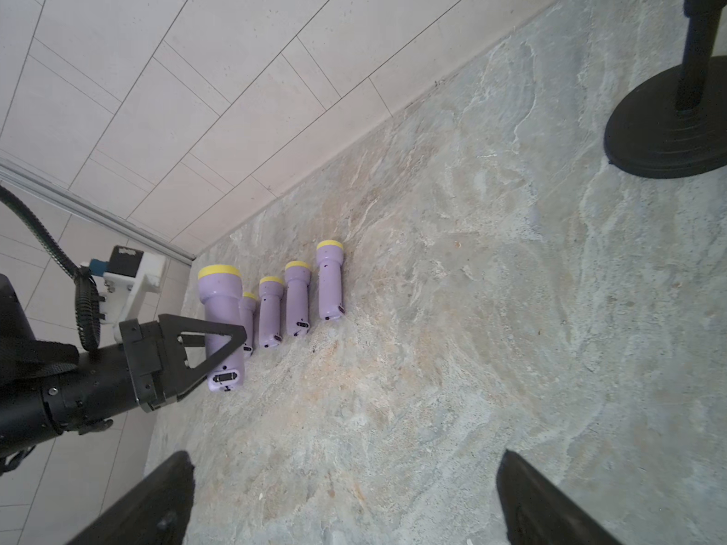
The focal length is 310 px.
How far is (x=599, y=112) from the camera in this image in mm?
383

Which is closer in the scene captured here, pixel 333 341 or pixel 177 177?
pixel 333 341

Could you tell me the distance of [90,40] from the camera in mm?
475

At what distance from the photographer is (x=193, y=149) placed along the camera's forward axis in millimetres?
645

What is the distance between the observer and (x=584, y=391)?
28.9 cm

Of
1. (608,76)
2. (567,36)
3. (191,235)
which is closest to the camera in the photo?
(608,76)

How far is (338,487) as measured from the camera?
1.255 feet

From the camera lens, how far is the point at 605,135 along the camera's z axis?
355mm

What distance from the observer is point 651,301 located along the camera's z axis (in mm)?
290

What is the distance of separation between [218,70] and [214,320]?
1.441 feet

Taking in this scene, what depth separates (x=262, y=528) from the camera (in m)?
0.421

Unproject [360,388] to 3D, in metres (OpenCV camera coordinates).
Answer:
(-0.006, 0.150, 0.419)

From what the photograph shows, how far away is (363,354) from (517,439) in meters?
0.205

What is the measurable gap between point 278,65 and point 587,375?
59.7cm

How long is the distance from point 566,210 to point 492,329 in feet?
0.478

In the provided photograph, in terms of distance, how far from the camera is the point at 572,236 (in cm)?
34.6

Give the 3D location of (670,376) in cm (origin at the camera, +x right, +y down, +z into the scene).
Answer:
(24.5, 7.9, 26.5)

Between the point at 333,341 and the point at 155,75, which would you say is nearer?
the point at 333,341

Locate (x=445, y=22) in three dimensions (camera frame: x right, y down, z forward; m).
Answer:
(0.128, -0.369, 0.525)

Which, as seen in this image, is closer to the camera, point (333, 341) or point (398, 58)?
point (333, 341)

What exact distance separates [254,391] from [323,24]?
22.89 inches

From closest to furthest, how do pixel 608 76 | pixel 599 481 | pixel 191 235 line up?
1. pixel 599 481
2. pixel 608 76
3. pixel 191 235

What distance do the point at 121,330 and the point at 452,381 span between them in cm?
33.1
